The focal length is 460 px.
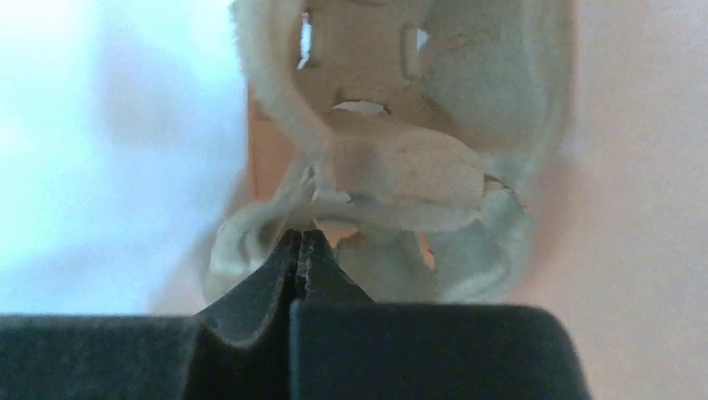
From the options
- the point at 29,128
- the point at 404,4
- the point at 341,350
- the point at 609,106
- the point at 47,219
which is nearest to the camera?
the point at 341,350

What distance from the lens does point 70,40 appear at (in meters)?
0.191

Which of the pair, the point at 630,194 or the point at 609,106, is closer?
the point at 609,106

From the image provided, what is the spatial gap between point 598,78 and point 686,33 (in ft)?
0.106

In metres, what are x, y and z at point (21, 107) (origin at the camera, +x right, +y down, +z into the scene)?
(-0.163, -0.045, 0.211)

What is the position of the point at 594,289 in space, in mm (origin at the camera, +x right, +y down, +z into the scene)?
(129, 48, 255)

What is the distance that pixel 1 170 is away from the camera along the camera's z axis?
22.7 centimetres

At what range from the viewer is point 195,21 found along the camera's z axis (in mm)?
182

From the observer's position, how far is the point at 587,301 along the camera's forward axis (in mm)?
261

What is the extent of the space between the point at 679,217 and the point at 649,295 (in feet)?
0.173

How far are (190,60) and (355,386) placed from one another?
0.630 ft

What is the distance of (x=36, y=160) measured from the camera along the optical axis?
22.6 cm

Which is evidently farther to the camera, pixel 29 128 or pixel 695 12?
pixel 29 128

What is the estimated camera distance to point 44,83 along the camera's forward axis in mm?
203

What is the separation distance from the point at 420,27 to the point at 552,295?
0.564 feet

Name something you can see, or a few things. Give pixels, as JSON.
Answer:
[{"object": "pulp carrier", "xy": [404, 170]}]

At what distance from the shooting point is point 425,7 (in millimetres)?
159

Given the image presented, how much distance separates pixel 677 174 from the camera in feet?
0.694
